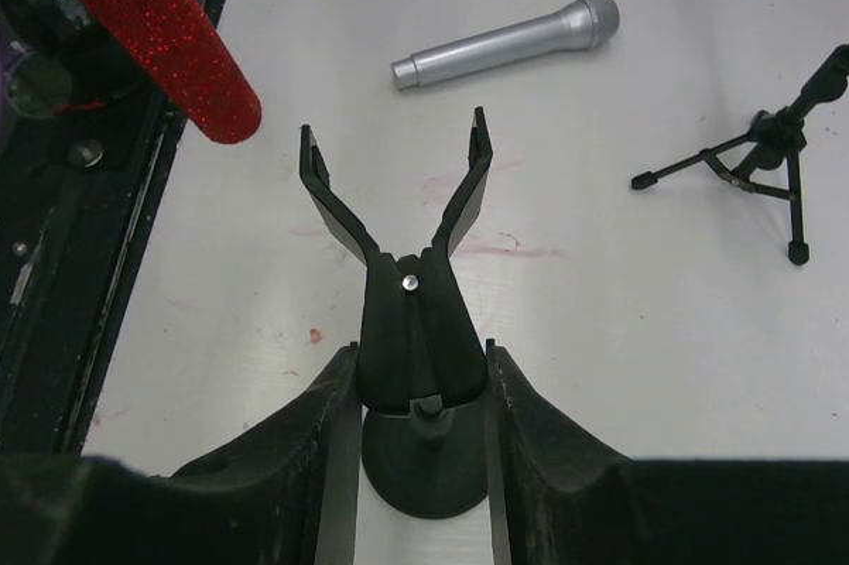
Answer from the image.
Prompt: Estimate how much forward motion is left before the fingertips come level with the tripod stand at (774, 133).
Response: 290 millimetres.

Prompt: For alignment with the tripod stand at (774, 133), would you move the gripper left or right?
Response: Right.

